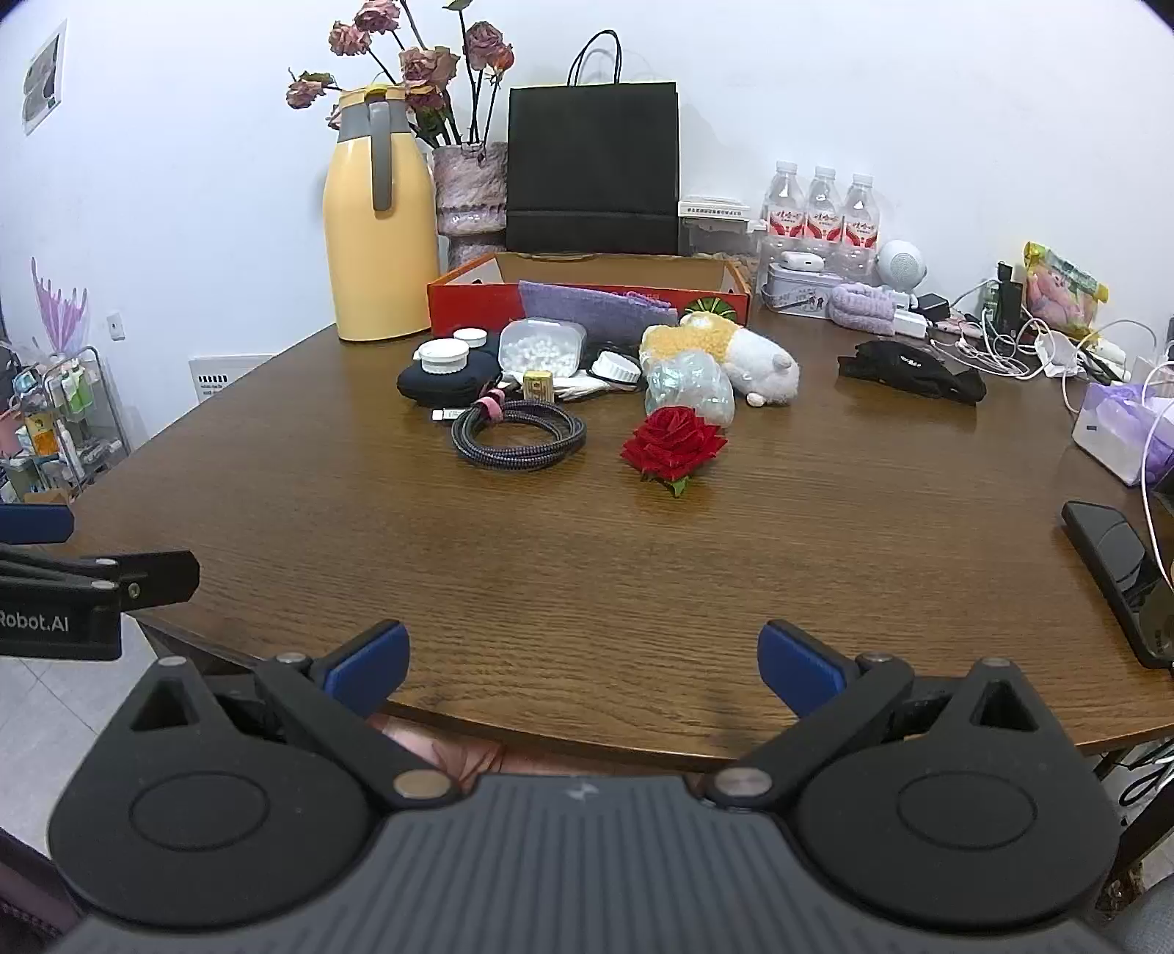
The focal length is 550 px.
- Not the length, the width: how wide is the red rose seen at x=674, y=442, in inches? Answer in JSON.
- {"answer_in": 1.7}
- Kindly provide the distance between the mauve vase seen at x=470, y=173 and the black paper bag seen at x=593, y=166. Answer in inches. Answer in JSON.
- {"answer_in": 7.2}
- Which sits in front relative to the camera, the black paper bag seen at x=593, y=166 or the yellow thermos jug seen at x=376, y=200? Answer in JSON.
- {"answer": "yellow thermos jug"}
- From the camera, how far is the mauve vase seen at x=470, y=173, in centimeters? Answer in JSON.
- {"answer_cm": 70.0}
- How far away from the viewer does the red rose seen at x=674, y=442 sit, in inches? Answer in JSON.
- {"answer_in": 12.8}
